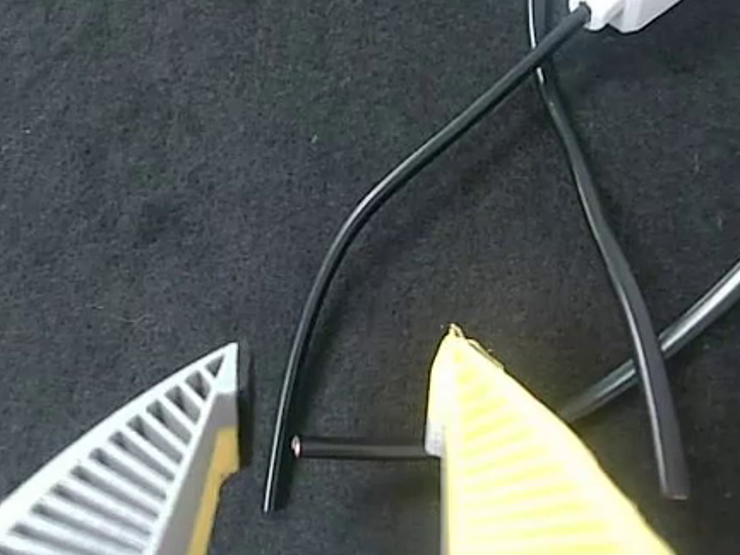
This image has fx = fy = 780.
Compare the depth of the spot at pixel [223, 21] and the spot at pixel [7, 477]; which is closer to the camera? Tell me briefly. The spot at pixel [7, 477], it seems.
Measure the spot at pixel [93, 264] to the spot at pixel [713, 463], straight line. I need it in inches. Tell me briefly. Just about 5.4 inches.
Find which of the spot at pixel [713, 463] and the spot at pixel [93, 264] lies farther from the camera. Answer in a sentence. My answer is the spot at pixel [93, 264].
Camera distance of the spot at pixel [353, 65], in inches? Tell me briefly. Approximately 7.5 inches.
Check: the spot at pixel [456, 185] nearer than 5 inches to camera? no
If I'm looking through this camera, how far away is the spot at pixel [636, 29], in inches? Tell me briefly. Roughly 7.2 inches from the viewpoint.
